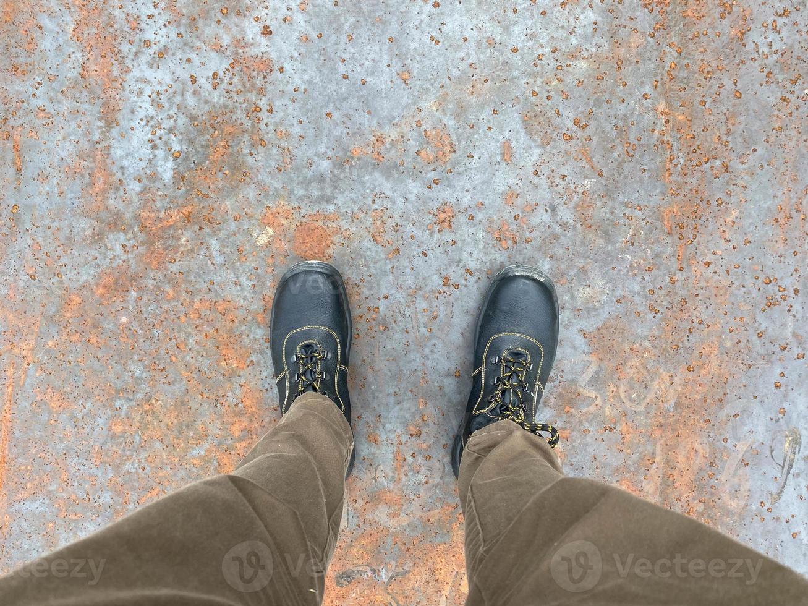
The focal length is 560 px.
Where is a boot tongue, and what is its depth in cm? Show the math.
Pixel: (510, 392)
Edge pixels: (510, 405), (517, 349)
Apparent span = √((517 − 510)² + (405 − 349)²) = 56 px
Real span ≈ 7.2 cm
Depth = focal length × real span ÷ apparent span = 560 × 7.2 ÷ 56 = 72.0 cm
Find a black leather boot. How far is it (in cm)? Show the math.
Pixel: (311, 335)
Edge pixels: (306, 261), (347, 474)
Apparent span = √((347 − 306)² + (474 − 261)²) = 217 px
Real span ≈ 28.2 cm
Depth = focal length × real span ÷ apparent span = 560 × 28.2 ÷ 217 = 72.8 cm
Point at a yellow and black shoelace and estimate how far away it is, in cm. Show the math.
Pixel: (515, 397)
Edge pixels: (496, 356), (551, 448)
Apparent span = √((551 − 496)² + (448 − 356)²) = 107 px
Real span ≈ 13.7 cm
Depth = focal length × real span ÷ apparent span = 560 × 13.7 ÷ 107 = 71.7 cm
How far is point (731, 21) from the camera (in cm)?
70.4
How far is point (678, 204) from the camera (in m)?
0.714
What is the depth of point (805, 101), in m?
0.705
